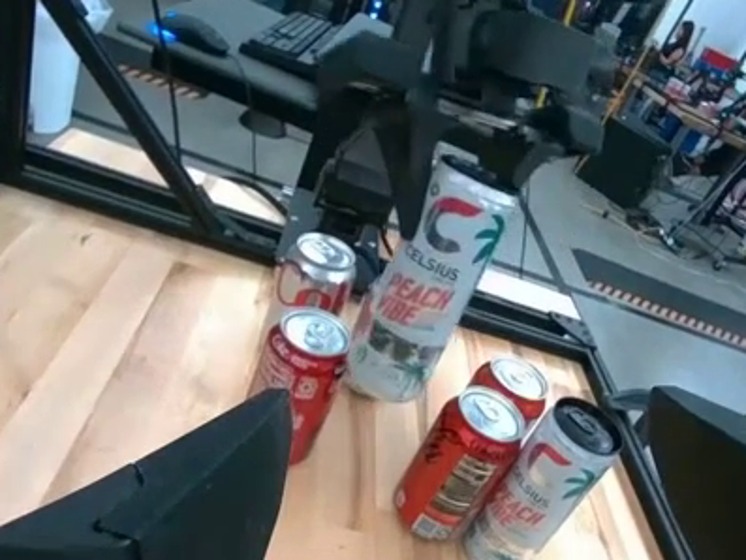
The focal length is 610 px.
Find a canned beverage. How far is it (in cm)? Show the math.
Pixel: (465, 457)
Opposite edges: (418, 534), (501, 395)
Size in the image = √((501 - 418)² + (534 - 395)²) = 162 px
Real size ≈ 12.7 cm
Depth = focal length × real size / size in the image = 610 × 12.7 / 162 = 47.8 cm
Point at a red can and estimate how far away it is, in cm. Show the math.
Pixel: (301, 365)
Opposite edges: (257, 370), (334, 396)
Size in the image = √((334 - 257)² + (396 - 370)²) = 81 px
Real size ≈ 5.9 cm
Depth = focal length × real size / size in the image = 610 × 5.9 / 81 = 44.4 cm
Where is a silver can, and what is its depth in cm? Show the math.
Pixel: (314, 273)
Opposite edges: (275, 279), (349, 296)
Size in the image = √((349 - 275)² + (296 - 279)²) = 76 px
Real size ≈ 6.7 cm
Depth = focal length × real size / size in the image = 610 × 6.7 / 76 = 53.8 cm
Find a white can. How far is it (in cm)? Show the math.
Pixel: (414, 303)
Opposite edges: (389, 264), (465, 304)
Size in the image = √((465 - 389)² + (304 - 264)²) = 86 px
Real size ≈ 5.4 cm
Depth = focal length × real size / size in the image = 610 × 5.4 / 86 = 38.3 cm
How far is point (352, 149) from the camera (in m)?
0.644
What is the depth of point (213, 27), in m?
1.132
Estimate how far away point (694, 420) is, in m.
0.091
